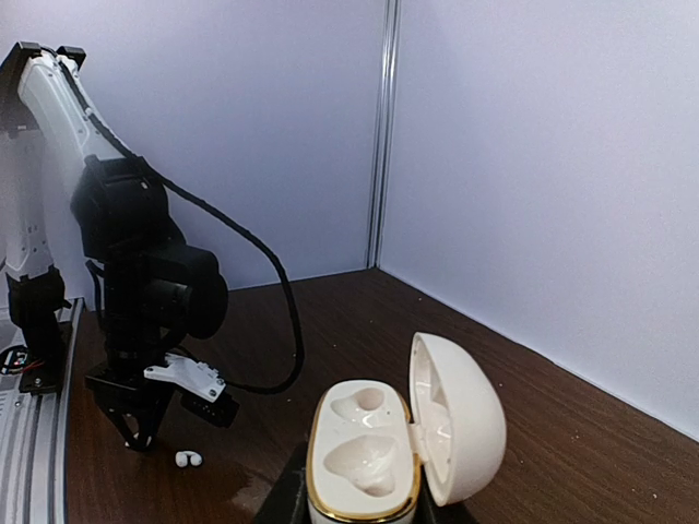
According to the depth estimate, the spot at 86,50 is 48 cm from the camera.
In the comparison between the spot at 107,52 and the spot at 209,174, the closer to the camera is the spot at 107,52.
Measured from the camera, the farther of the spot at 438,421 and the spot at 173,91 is the spot at 173,91.
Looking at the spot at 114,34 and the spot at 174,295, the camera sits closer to the spot at 174,295.
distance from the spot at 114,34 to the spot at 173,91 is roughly 17 cm
